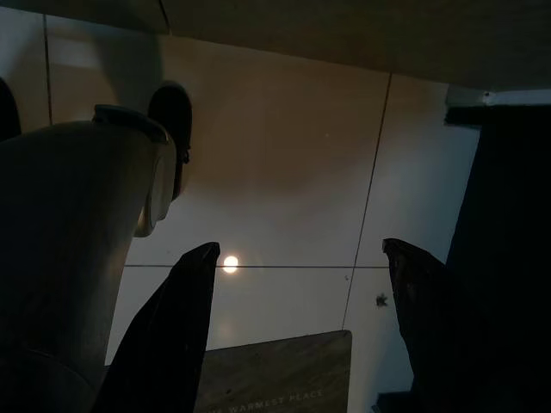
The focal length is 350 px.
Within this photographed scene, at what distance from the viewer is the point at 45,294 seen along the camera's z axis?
91 mm

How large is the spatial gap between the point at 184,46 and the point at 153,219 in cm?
37.3

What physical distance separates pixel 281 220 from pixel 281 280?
12.6cm

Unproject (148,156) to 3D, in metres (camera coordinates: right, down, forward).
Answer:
(-0.081, -0.028, 0.220)

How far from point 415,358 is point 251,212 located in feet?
1.808

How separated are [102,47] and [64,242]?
49.8cm

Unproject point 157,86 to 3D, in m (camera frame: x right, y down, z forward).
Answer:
(-0.180, -0.175, 0.529)

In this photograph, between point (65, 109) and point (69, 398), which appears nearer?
point (69, 398)

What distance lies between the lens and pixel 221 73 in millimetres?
543

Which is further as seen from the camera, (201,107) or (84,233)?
(201,107)

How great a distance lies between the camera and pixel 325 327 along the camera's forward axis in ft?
2.419

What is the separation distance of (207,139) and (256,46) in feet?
0.538

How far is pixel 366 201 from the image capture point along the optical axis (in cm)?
68.1

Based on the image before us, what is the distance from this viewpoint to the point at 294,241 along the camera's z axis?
0.672 meters

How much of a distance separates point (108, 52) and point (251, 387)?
67.7 cm

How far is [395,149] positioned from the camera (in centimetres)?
66.1

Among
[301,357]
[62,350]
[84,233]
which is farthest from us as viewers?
[301,357]

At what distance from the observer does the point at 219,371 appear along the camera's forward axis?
701mm

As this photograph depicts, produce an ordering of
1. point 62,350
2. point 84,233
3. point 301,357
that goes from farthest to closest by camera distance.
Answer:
point 301,357 > point 84,233 > point 62,350

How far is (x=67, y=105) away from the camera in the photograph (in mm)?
511

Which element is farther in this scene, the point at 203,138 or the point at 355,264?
the point at 355,264

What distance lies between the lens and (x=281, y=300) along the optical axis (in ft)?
2.294

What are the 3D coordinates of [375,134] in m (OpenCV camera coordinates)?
(0.185, -0.123, 0.643)
